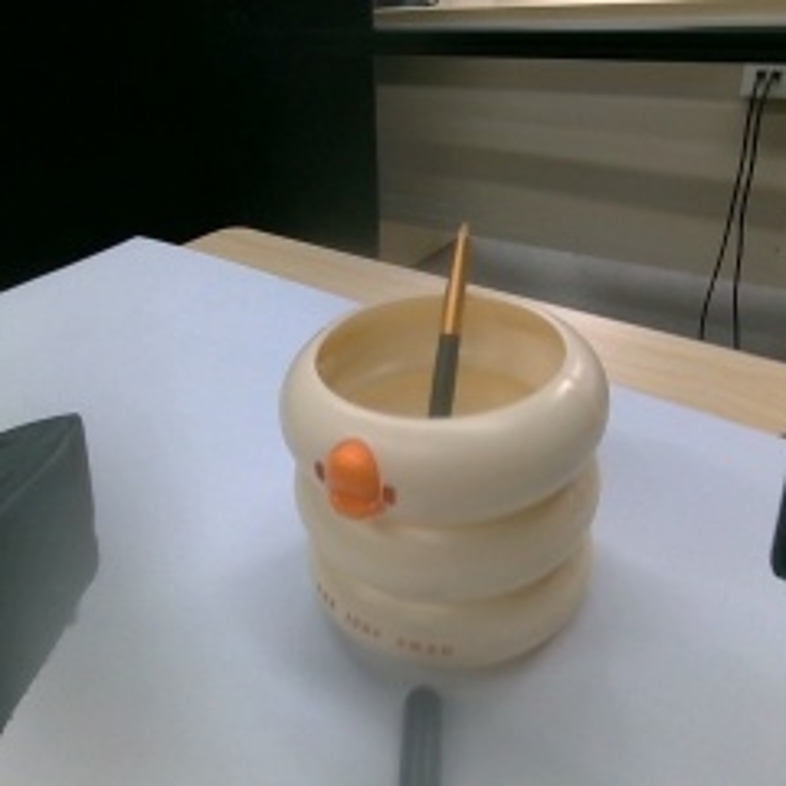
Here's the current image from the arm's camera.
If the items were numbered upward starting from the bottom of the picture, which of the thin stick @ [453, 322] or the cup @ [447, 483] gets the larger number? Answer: The thin stick.
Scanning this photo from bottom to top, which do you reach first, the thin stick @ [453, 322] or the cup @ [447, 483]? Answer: The cup.
